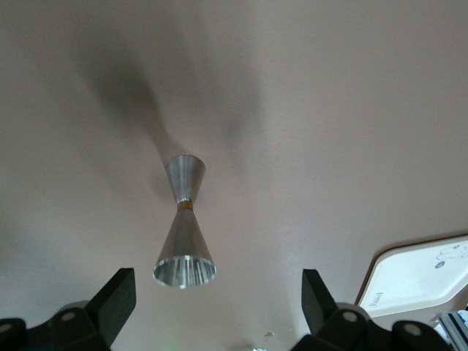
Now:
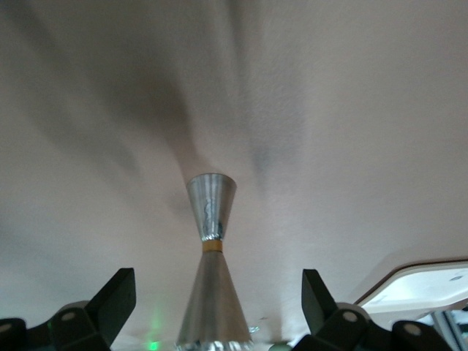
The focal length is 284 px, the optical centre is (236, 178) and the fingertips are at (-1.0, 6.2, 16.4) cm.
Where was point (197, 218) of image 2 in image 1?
[173, 188]
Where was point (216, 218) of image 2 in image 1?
[187, 186]
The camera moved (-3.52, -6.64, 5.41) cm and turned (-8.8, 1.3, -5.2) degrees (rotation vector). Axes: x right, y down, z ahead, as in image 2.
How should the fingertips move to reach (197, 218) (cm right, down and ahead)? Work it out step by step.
Match in image 1: (173, 188)
Lens distortion: small
Without the rotation = (173, 188) rotated by (8.8, -1.3, 5.2) degrees = (167, 138)
Parallax in y = 138 - 218 = -80 px
Pixels from centre = 138 - 178 = -40 px
Depth = (focal length * move down - pixels from centre * move ahead) / parallax = (284 * (-6.64) - (-40) * 5.41) / (-80) = (-1885.76 - (-216.4)) / (-80) = -1669.36 / (-80) = 20.9 cm
Right of the camera = (x - centre x) * depth / focal length = (197 - 236) * 20.9 / 284 = -2.9 cm
Down from the camera = (y - centre y) * depth / focal length = (218 - 178) * 20.9 / 284 = 2.9 cm
From the fingertips = (right, down, depth) - fingertips = (-2.9, 2.9, 20.9) - (-1.0, 6.2, 16.4) = (-1.9, -3.3, 4.5) cm
Would closing now pinch that exact spot? no
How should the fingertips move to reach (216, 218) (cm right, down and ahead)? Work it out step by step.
Match in image 1: (187, 186)
Lens distortion: small
Without the rotation = (187, 186) rotated by (8.8, -1.3, 5.2) degrees = (181, 137)
Parallax in y = 137 - 218 = -81 px
Pixels from centre = 137 - 178 = -41 px
Depth = (focal length * move down - pixels from centre * move ahead) / parallax = (284 * (-6.64) - (-41) * 5.41) / (-81) = (-1885.76 - (-221.81)) / (-81) = -1663.95 / (-81) = 20.5 cm
Right of the camera = (x - centre x) * depth / focal length = (216 - 236) * 20.5 / 284 = -1.4 cm
Down from the camera = (y - centre y) * depth / focal length = (218 - 178) * 20.5 / 284 = 2.9 cm
From the fingertips = (right, down, depth) - fingertips = (-1.4, 2.9, 20.5) - (-1.0, 6.2, 16.4) = (-0.4, -3.3, 4.1) cm
Would closing now pinch that exact spot? no
